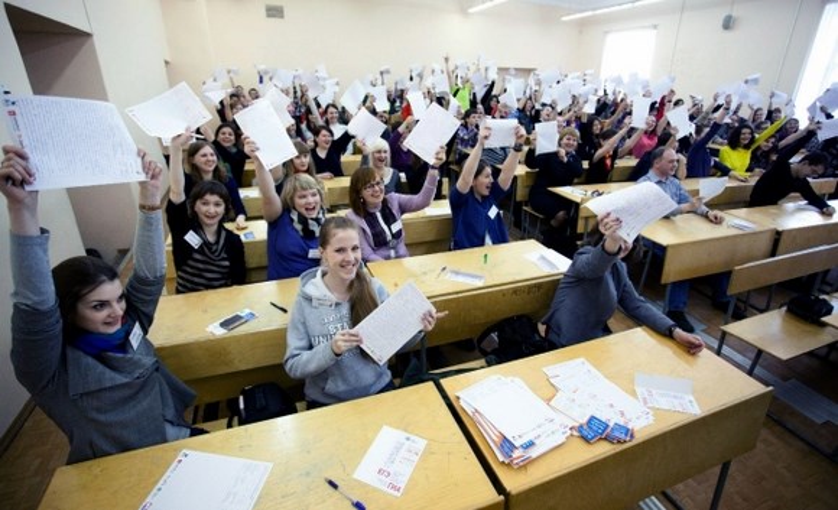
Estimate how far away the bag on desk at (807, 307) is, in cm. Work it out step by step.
Opposite edges: (792, 297), (829, 315)
Physical span ≈ 25.9 cm
Span in the image = √((829 − 792)² + (315 − 297)²) = 41 px
Focal length ≈ 400 px
Distance = focal length × physical span / span in the image = 400 × 25.9 / 41 = 252.7 cm
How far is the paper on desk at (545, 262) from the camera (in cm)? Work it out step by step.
Opposite edges: (530, 252), (565, 271)
Physical span ≈ 25.3 cm
Span in the image = √((565 − 530)² + (271 − 252)²) = 40 px
Distance = focal length × physical span / span in the image = 400 × 25.3 / 40 = 253.0 cm
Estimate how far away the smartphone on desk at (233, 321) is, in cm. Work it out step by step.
Opposite edges: (220, 327), (251, 313)
Physical span ≈ 15.6 cm
Span in the image = √((251 − 220)² + (327 − 313)²) = 34 px
Distance = focal length × physical span / span in the image = 400 × 15.6 / 34 = 183.5 cm
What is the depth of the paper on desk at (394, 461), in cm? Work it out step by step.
Opposite edges: (403, 431), (375, 488)
Physical span ≈ 18.4 cm
Span in the image = √((403 − 375)² + (488 − 431)²) = 64 px
Distance = focal length × physical span / span in the image = 400 × 18.4 / 64 = 115.0 cm
